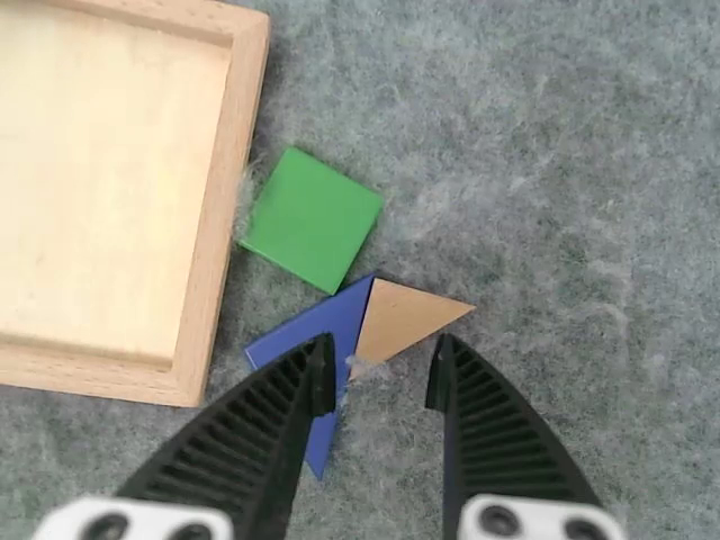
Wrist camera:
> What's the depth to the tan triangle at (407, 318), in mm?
I'd estimate 165 mm.
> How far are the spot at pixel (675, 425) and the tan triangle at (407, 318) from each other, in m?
Somewhere around 0.109 m.
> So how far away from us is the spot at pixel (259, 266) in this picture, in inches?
About 6.5 in.
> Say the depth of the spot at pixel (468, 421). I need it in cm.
Approximately 10.0 cm.
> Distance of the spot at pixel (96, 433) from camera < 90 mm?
no
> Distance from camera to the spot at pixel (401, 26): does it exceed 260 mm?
no
